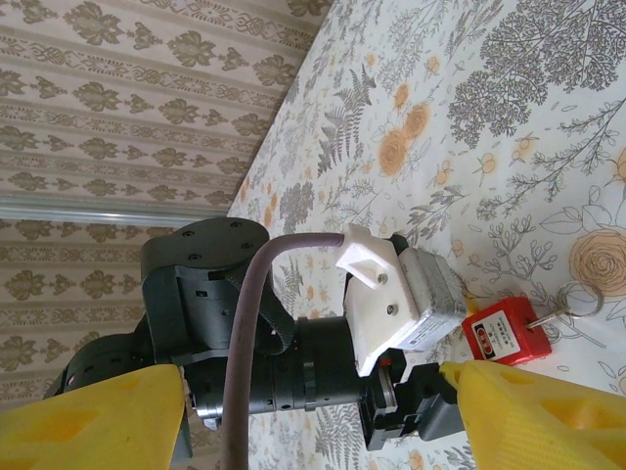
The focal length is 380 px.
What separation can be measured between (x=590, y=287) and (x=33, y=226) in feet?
3.37

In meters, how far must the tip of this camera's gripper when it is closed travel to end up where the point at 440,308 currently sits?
0.10

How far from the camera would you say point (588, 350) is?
219 millimetres

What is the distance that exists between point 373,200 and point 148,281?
0.28 meters

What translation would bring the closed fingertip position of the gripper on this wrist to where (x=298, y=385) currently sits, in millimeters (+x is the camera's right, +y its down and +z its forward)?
(-12, 56, 138)

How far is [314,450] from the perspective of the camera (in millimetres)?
511

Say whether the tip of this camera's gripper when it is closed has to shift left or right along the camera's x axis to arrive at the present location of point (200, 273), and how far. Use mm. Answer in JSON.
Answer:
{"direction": "left", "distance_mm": 58}

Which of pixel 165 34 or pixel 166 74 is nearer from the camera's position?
pixel 165 34

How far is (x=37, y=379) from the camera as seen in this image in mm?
745

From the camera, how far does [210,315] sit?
19.8cm

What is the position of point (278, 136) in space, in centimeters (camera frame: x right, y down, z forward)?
(-6.7, -17.5, 68.1)

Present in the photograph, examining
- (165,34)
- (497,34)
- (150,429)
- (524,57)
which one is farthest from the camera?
(165,34)

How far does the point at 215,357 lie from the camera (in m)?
0.23

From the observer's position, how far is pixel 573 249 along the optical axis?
0.748 feet

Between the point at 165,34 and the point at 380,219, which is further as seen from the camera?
the point at 165,34

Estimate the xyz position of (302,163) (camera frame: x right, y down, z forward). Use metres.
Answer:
(-0.020, -0.109, 0.584)

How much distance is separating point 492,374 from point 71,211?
3.313 feet

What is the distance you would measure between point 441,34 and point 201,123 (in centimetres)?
53.2

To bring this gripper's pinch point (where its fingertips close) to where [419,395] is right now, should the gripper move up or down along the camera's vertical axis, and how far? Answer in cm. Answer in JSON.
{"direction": "down", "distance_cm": 5.8}

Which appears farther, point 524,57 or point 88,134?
point 88,134

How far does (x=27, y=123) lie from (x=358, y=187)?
624mm

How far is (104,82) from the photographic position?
2.046 feet

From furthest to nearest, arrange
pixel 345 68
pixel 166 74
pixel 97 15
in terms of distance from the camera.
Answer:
pixel 166 74 → pixel 97 15 → pixel 345 68

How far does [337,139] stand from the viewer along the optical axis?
19.30 inches

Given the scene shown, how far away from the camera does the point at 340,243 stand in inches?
8.04

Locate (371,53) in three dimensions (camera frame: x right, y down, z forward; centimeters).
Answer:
(6.3, -20.6, 43.2)

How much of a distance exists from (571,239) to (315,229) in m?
0.34
